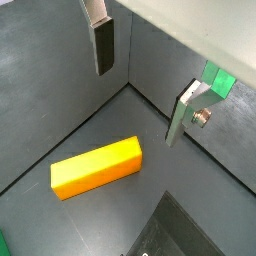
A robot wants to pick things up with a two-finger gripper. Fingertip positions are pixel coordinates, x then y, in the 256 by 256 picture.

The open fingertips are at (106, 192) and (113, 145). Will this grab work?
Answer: Yes

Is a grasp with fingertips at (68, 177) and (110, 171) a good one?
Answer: No

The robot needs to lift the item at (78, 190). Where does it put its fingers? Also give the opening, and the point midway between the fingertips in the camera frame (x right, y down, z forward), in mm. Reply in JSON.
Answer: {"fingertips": [[113, 141], [124, 189]], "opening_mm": 76, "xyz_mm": [-12, 48, 291]}

